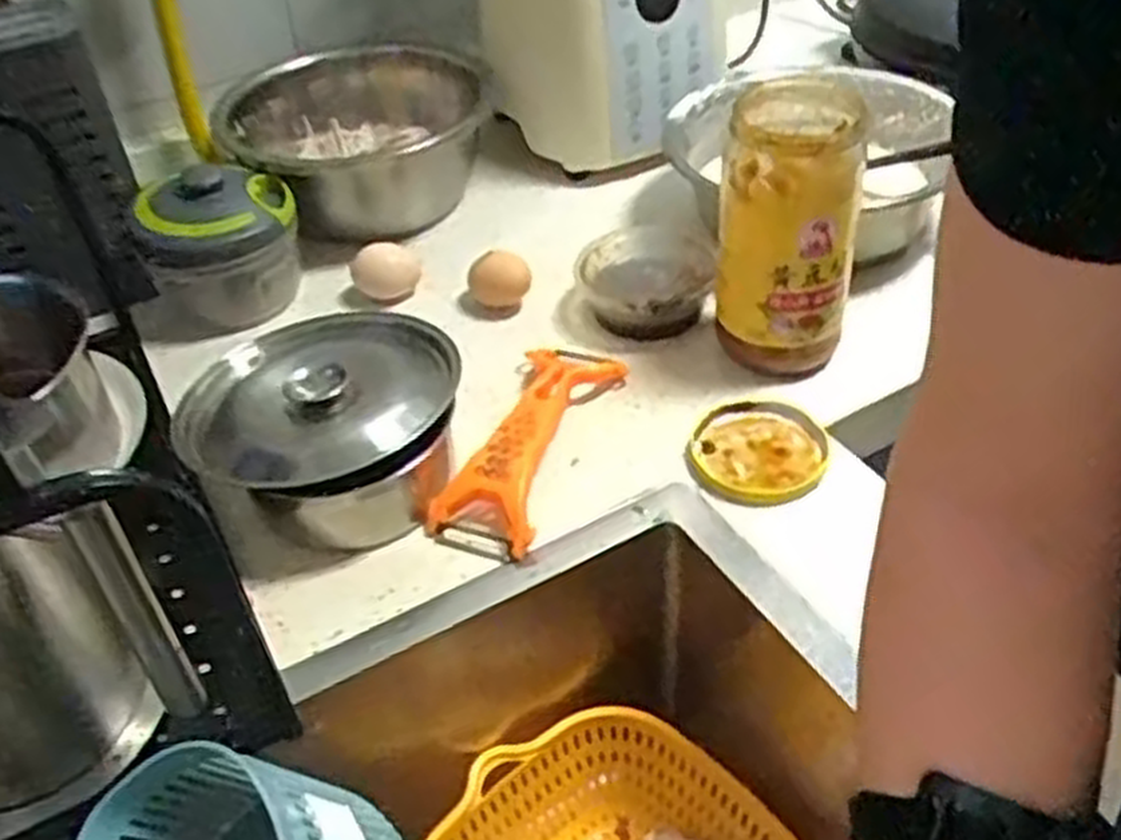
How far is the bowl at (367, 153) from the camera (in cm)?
88.5
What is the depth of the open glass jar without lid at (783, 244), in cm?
66.6
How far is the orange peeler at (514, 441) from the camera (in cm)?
64.6
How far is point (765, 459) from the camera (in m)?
0.64
